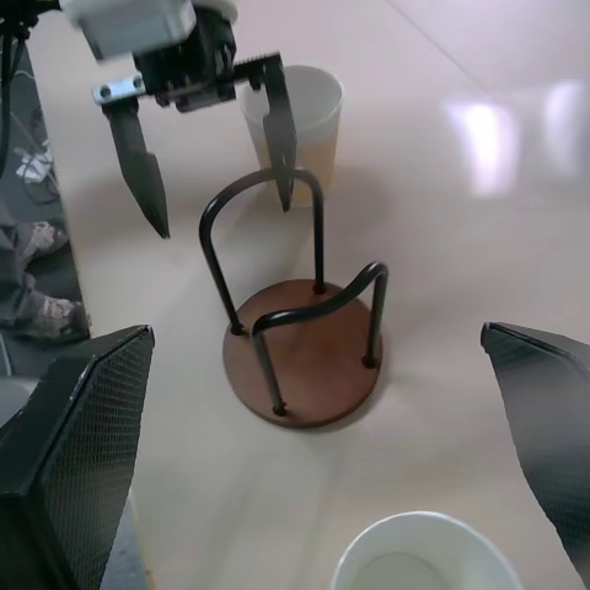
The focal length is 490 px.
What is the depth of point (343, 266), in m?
0.358
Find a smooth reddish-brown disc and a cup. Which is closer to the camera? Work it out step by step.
Smooth reddish-brown disc: pixel (323, 377), depth ≈ 31.1 cm
Cup: pixel (411, 550), depth ≈ 24.4 cm
Comparison: 24.4 < 31.1
Closer: cup
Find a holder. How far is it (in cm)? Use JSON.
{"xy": [299, 371], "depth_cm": 31.3}
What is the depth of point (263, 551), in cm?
26.7
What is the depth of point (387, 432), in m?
0.293
